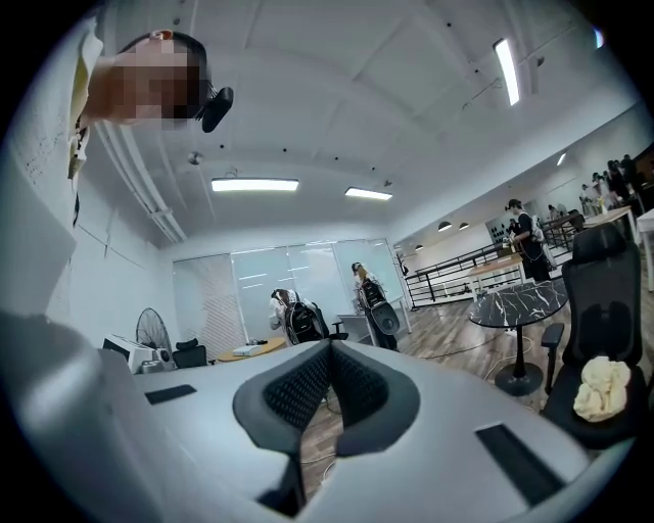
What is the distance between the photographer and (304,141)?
2.564 meters

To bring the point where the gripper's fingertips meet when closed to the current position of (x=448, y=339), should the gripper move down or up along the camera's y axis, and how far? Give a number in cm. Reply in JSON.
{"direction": "down", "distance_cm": 127.9}

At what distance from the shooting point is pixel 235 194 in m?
2.958

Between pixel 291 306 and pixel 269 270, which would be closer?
pixel 291 306

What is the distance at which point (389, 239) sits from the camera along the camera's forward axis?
5.343 m

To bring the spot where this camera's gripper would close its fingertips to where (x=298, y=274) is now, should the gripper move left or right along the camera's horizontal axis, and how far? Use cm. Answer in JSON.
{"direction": "left", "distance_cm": 66.7}

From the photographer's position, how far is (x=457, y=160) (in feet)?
9.411

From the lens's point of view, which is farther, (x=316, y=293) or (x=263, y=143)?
(x=316, y=293)

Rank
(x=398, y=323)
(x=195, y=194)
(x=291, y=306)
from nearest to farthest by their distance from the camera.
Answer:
(x=291, y=306), (x=398, y=323), (x=195, y=194)

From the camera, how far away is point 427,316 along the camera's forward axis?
3552 millimetres

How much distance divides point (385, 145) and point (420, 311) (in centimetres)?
470.6

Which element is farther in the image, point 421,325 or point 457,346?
point 421,325

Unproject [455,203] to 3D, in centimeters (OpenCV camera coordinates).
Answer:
(345.2, -160.0, 331.4)

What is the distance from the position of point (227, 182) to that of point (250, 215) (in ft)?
5.204

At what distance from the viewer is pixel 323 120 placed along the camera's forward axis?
2.234 metres

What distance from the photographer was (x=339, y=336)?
2679 mm

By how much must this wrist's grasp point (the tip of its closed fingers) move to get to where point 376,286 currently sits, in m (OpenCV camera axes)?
(0.783, 0.336, 2.284)

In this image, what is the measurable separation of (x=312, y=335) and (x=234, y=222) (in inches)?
129.03

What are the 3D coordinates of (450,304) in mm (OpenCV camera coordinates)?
(3512, 1228, 3655)

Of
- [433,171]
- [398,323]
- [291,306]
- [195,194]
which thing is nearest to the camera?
[291,306]

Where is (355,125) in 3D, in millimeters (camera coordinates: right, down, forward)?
(535, -2759, 2437)

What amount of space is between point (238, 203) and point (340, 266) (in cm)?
295.4

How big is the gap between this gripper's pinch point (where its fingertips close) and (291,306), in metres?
1.521

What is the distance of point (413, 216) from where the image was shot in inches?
176.47

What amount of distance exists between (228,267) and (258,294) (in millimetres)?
879

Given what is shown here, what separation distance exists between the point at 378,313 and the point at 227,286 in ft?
9.553

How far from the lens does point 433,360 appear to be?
1.730 meters
